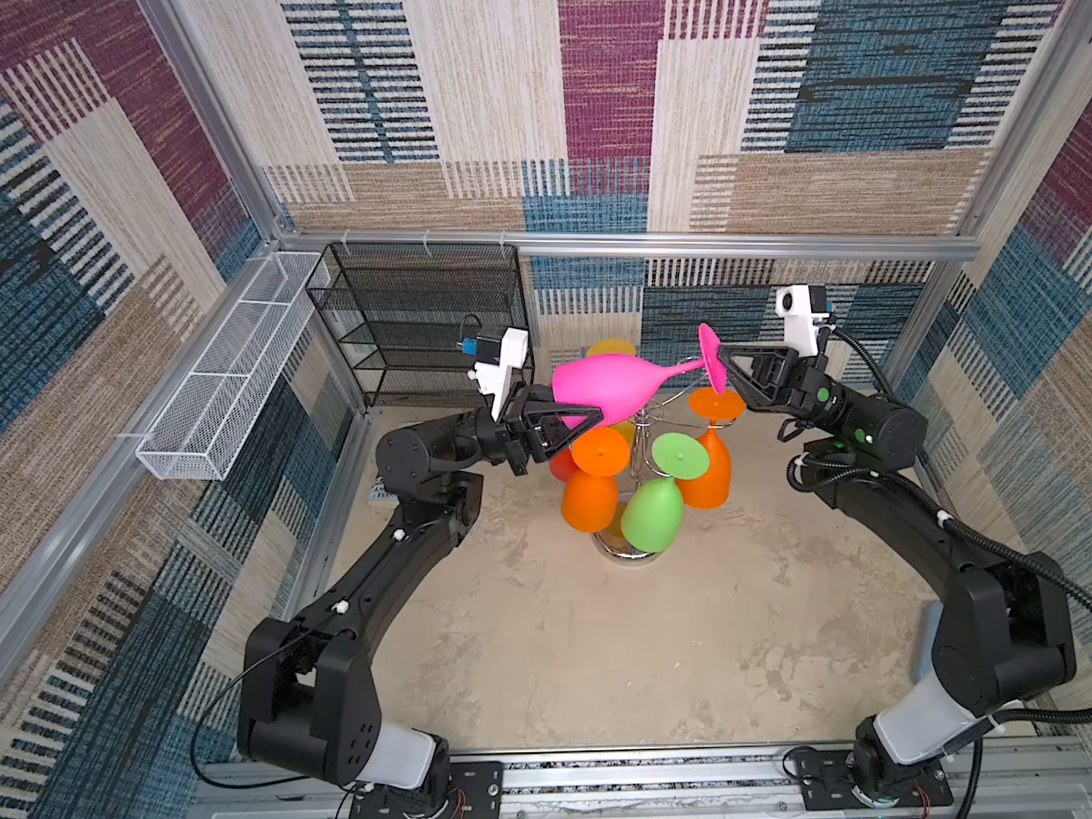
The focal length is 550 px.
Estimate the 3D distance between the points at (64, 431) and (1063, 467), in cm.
125.7
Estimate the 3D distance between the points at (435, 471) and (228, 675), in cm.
58.0
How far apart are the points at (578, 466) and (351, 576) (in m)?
0.283
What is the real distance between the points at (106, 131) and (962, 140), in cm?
117.4
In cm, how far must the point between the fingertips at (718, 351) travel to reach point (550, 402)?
18.8
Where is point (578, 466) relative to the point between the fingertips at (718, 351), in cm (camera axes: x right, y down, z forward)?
-15.5, 12.7, 8.9
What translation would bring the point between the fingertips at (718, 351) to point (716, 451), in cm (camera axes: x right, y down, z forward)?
3.9, 11.0, 20.1
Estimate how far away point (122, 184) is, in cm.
65.6
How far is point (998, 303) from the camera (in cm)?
91.5
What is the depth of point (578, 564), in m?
0.966
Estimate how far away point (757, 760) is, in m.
0.789
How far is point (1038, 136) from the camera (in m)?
0.832
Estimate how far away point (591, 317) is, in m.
1.131
